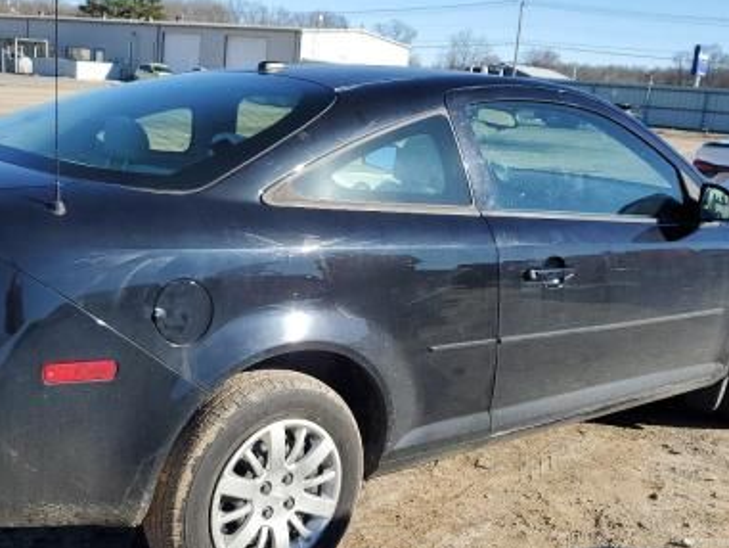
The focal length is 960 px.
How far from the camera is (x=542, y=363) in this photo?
363 centimetres

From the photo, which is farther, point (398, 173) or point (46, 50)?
point (46, 50)

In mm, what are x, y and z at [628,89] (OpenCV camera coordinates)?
(14313, -10015, 54049)

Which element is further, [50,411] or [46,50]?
[46,50]

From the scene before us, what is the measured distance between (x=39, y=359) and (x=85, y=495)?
0.42 metres

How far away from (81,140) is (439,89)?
1.26 meters

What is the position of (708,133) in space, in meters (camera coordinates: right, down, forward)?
(16.46, -6.71, 47.76)

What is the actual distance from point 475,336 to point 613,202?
3.51 ft

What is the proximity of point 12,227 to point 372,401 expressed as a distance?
1.30m

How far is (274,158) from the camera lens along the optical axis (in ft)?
9.70

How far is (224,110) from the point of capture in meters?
3.32

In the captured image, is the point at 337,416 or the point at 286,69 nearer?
the point at 337,416

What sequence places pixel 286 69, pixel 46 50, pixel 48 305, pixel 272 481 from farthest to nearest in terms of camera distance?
pixel 46 50, pixel 286 69, pixel 272 481, pixel 48 305

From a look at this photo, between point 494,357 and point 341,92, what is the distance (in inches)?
41.7

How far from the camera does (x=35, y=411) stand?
2.41m

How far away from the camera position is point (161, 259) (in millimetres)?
2586

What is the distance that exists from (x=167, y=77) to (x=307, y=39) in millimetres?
66679

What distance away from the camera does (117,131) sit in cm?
325

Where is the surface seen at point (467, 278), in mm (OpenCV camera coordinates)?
(346, 17, 3281)

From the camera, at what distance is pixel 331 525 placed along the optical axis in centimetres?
307

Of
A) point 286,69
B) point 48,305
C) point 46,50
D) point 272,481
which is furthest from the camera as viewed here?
point 46,50

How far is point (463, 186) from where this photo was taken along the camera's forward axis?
11.2ft

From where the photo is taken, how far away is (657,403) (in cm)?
529
